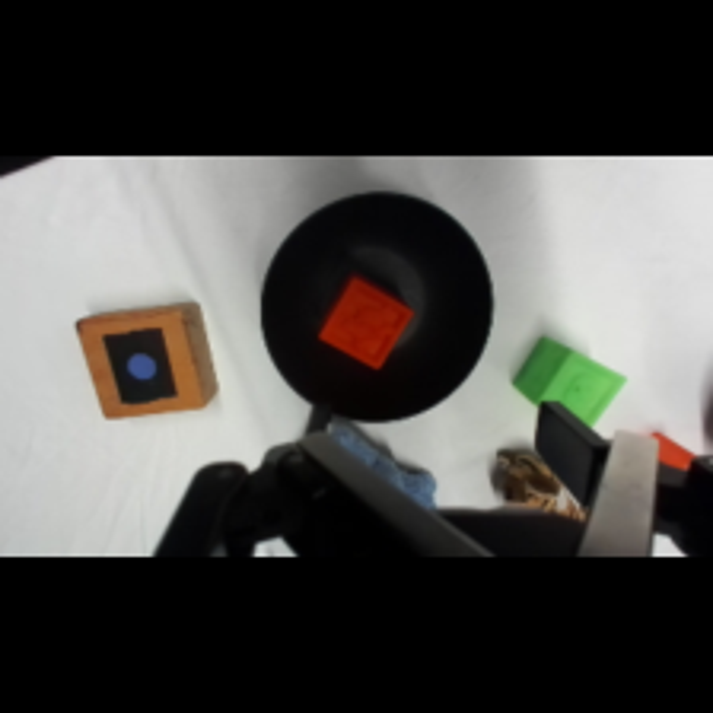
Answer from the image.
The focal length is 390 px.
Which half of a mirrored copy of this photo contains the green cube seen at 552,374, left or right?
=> Left
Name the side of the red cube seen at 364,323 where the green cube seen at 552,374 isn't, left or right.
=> Left
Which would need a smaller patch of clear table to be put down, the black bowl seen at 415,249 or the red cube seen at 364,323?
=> The red cube
